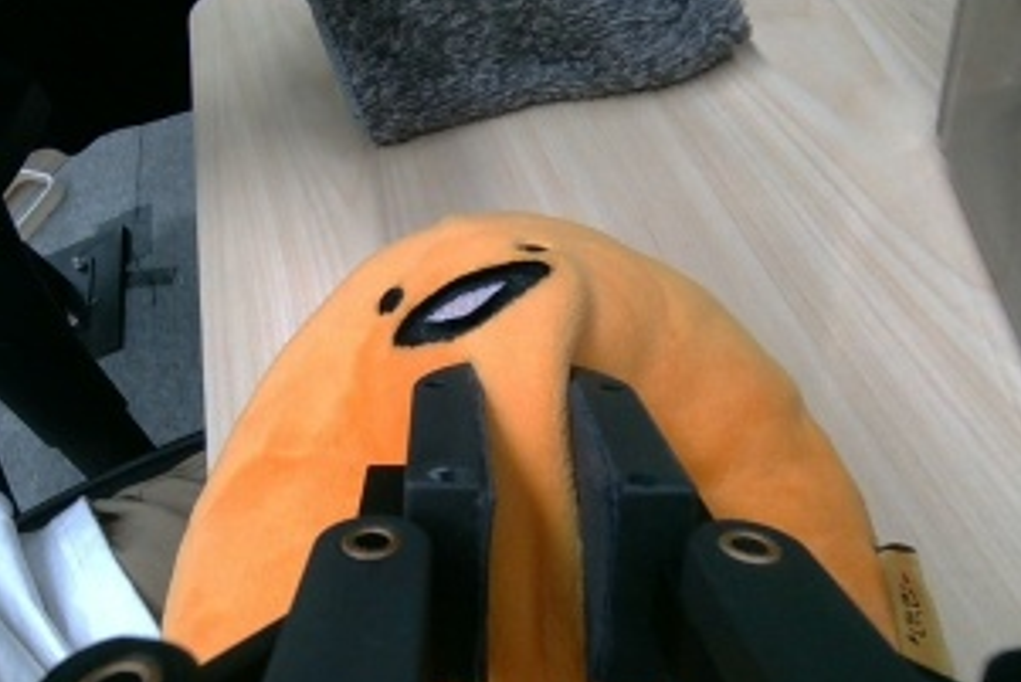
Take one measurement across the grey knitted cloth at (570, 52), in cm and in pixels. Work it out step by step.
Real span ≈ 14.6 cm
Endpoints: (330, 52), (730, 52)
Span in pixels = 730 - 330 = 400 px
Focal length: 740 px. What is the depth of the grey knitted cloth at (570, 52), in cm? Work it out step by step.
Depth = focal length · real span / span in pixels = 740 · 14.6 / 400 = 27.0 cm
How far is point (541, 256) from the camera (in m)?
0.127
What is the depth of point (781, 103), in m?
0.253
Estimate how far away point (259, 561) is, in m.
0.097
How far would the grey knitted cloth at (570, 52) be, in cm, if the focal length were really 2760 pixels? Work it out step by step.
Depth = focal length · real span / span in pixels = 2760 · 14.6 / 400 = 100.7 cm
